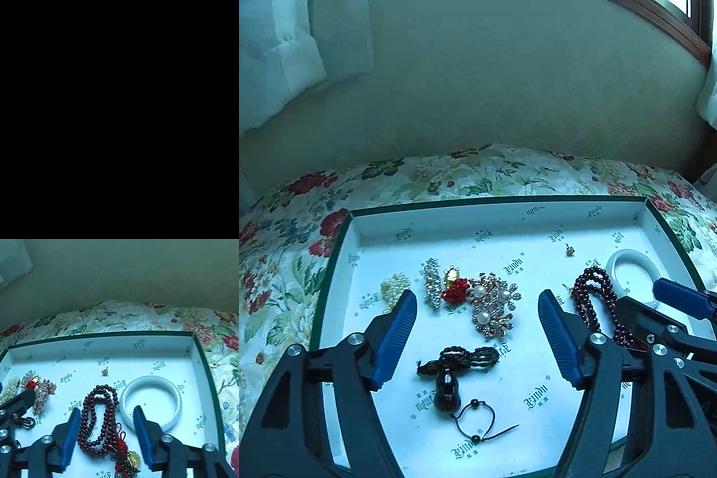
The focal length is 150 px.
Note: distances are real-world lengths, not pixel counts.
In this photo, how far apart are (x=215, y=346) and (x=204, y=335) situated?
1.34 inches

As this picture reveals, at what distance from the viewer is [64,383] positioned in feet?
0.631

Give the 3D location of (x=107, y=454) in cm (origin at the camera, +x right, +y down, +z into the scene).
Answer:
(-1.0, 9.5, 12.3)

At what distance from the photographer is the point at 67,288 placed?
0.384 metres

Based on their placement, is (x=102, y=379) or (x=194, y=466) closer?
(x=194, y=466)

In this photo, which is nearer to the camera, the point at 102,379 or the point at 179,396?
the point at 179,396

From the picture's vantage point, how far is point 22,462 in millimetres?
51

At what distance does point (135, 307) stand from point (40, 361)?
9.00 inches

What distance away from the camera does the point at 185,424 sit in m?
0.134

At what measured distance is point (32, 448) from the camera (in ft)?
0.190

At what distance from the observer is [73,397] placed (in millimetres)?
174

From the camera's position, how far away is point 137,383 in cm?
16.9

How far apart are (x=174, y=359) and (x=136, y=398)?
0.081 m

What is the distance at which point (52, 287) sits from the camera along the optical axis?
0.379 metres

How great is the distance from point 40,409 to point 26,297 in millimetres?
412

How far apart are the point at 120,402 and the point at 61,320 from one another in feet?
0.965

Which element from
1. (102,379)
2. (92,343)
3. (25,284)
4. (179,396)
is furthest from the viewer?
(25,284)

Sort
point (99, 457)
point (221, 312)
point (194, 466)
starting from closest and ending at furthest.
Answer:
1. point (194, 466)
2. point (99, 457)
3. point (221, 312)

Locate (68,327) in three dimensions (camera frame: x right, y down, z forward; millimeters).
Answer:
(-107, -69, 299)

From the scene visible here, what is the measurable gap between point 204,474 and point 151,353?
17.0cm

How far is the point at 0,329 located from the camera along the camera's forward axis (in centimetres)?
47.7

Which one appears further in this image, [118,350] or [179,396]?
[118,350]

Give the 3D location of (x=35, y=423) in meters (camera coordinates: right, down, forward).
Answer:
(-0.107, 0.082, 0.152)
